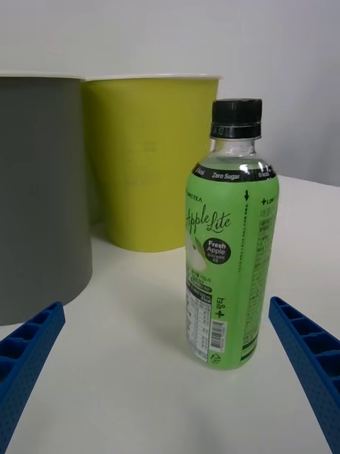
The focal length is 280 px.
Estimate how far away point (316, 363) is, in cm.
9.3
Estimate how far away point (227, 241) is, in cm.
17.9
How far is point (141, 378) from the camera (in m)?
0.228
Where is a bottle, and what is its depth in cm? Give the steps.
Position in the image: (232, 264)
Opposite edges: (185, 234), (273, 234)
Size in pixels = 273 − 185 = 88 px
Real size ≈ 6.1 cm
Distance from the camera = focal length × real size ÷ size in pixels = 280 × 6.1 ÷ 88 = 19.4 cm
